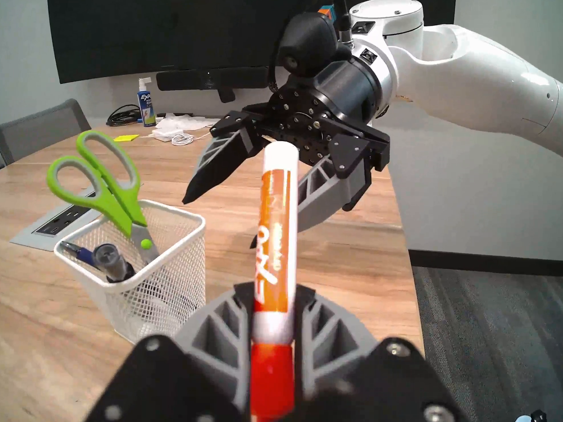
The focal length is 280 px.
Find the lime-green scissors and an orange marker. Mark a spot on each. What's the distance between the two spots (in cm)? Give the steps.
Lime-green scissors: at (114, 200), depth ≈ 23.7 cm
Orange marker: at (271, 354), depth ≈ 10.3 cm
Offset across the image ≈ 15.8 cm
Depth offset = 23.7 − 10.3 = 13.4 cm
Total distance = √(offset across the image² + depth offset²) = √(15.8² + 13.4²) = 20.7 cm
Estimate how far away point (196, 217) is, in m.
0.235
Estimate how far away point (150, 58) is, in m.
1.032
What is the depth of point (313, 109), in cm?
20.5
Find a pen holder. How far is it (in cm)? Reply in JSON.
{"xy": [153, 302], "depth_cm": 19.6}
